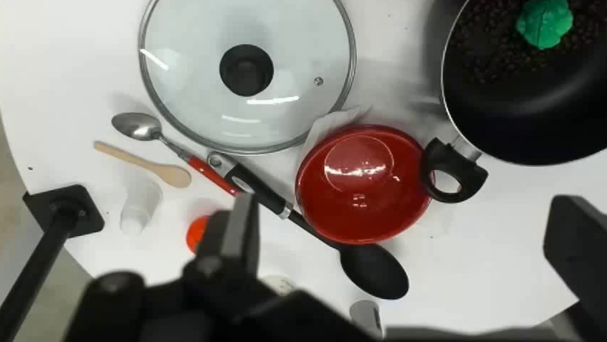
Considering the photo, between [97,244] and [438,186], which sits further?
[97,244]

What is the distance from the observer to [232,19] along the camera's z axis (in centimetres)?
57.8

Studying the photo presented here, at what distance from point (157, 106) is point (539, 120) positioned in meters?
0.462

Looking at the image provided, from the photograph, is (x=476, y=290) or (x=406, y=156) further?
(x=476, y=290)

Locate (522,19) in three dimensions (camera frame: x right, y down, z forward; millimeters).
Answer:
(236, -164, 563)

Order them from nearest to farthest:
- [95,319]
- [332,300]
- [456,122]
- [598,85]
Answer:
[95,319]
[456,122]
[598,85]
[332,300]

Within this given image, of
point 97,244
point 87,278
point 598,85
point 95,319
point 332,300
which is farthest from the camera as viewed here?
point 87,278

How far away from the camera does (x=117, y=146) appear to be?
667 mm

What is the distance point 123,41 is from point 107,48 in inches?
0.86

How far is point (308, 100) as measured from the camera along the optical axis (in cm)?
63.0

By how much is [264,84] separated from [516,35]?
29.3 centimetres

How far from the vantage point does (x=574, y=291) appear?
0.148 meters

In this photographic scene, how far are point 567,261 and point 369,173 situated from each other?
52.7 cm

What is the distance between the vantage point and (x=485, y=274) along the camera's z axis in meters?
0.806

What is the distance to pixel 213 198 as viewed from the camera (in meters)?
0.709

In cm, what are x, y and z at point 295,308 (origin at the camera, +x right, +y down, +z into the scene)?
(-0.1, 2.5, 9.5)

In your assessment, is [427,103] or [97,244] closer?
[427,103]

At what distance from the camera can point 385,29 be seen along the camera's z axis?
0.588 m

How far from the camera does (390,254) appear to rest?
757 millimetres

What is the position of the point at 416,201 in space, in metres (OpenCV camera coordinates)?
(0.141, 0.037, 0.657)

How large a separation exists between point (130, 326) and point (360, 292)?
74.0cm

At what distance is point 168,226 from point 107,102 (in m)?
0.197

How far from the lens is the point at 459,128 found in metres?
0.547
